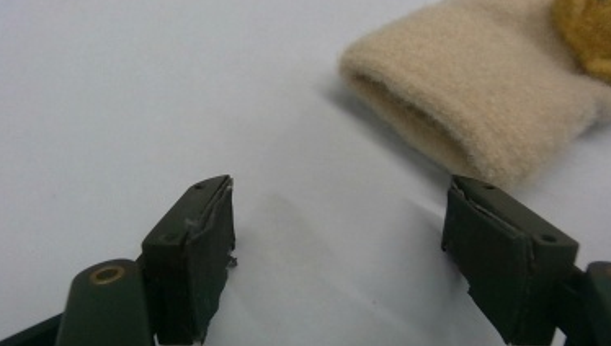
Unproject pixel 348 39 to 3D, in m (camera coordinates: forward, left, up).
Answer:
(0.157, -0.019, 0.058)

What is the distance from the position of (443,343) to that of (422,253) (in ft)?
0.083

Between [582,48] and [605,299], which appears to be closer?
[605,299]

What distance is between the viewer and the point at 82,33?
0.160 metres

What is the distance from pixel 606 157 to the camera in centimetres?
12.5

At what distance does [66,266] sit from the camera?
106 mm

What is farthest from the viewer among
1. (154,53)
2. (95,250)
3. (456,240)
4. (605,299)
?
(154,53)

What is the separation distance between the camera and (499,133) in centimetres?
9.9

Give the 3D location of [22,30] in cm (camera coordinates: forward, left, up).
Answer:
(16.3, 12.8, 6.5)

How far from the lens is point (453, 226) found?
0.283 ft

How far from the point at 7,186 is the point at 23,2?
10.8cm

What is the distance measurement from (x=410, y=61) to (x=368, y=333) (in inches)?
3.28

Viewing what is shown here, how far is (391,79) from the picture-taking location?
0.365ft

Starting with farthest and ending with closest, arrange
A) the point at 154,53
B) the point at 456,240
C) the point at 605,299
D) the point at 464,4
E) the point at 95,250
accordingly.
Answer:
the point at 154,53
the point at 464,4
the point at 95,250
the point at 456,240
the point at 605,299

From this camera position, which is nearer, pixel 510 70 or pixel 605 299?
pixel 605 299

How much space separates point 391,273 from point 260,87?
0.086 m

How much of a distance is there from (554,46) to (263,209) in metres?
0.117

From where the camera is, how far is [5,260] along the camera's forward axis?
0.107m

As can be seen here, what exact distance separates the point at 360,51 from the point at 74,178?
106 mm

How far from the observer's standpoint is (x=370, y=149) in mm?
127

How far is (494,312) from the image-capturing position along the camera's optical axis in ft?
0.232

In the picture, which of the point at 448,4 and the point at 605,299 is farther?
the point at 448,4

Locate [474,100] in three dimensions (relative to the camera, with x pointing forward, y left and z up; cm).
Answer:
(10.4, -5.0, 2.1)
